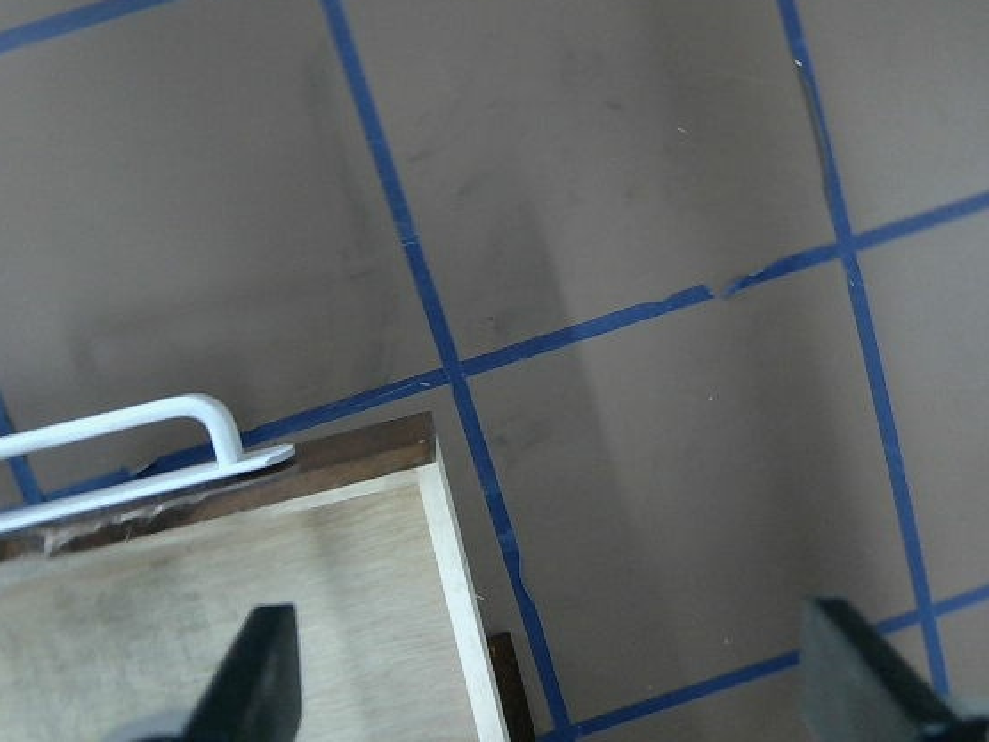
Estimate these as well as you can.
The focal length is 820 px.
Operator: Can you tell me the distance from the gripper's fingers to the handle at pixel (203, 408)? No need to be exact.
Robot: About 20 cm from the handle at pixel (203, 408).
